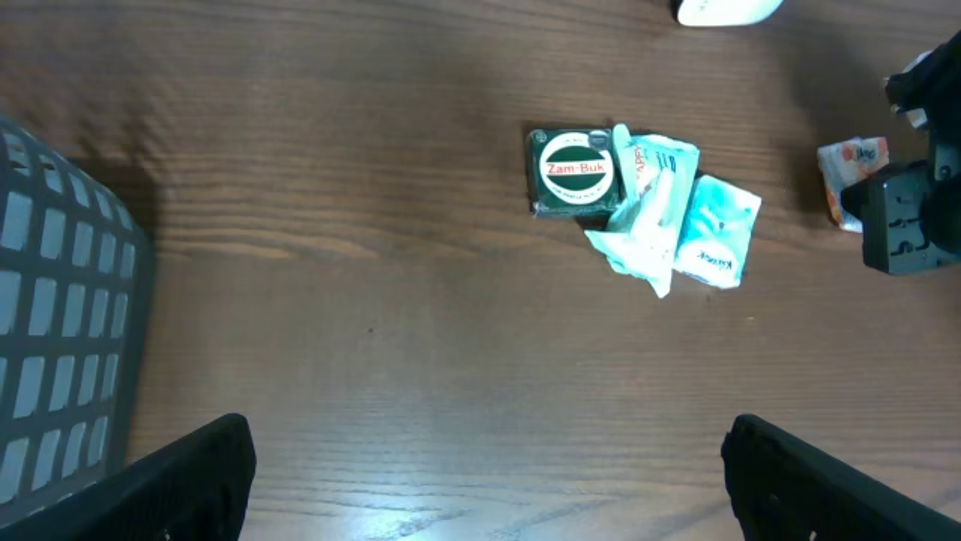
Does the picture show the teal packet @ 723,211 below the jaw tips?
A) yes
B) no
B) no
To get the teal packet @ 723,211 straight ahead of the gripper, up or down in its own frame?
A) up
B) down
B) down
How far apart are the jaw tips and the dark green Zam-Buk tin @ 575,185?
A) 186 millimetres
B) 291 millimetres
B) 291 millimetres
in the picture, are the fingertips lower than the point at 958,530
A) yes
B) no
B) no
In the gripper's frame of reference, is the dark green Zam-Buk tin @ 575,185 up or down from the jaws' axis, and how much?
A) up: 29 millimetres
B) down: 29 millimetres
B) down: 29 millimetres
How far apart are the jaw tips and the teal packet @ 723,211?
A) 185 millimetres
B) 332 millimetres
B) 332 millimetres
